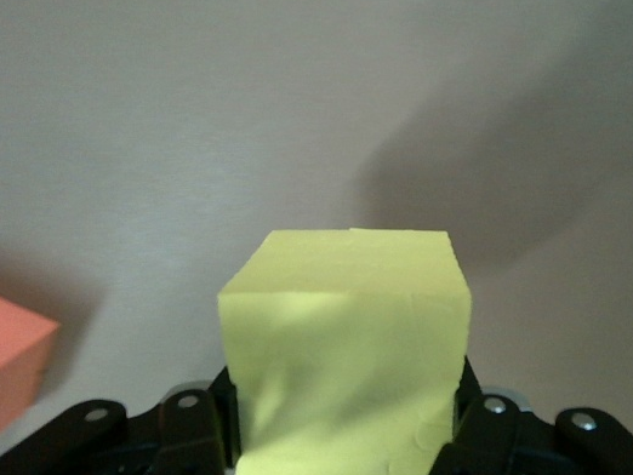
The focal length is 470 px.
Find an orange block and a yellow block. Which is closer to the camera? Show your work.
Orange block: at (22, 335), depth ~ 23.0 cm
Yellow block: at (346, 322), depth ~ 11.7 cm
Compare the depths: 11.7 < 23.0
Answer: yellow block
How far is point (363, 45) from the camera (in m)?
0.213
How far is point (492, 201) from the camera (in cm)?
22.9
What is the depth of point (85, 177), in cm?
22.9
